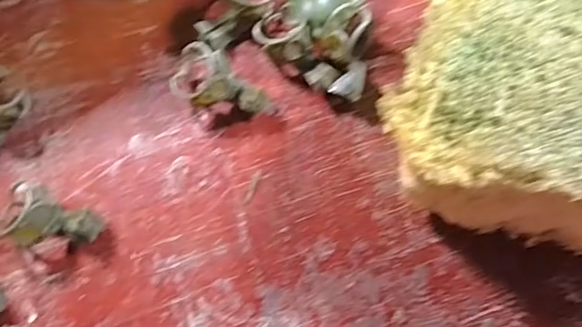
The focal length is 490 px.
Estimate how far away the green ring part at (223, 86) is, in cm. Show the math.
Edges: (177, 67), (275, 110)
Physical size ≈ 4.1 cm
Size in pixels = √((275 − 177)² + (110 − 67)²) = 107 px
Distance from the camera = focal length × physical size / size in pixels = 490 × 4.1 / 107 = 18.8 cm
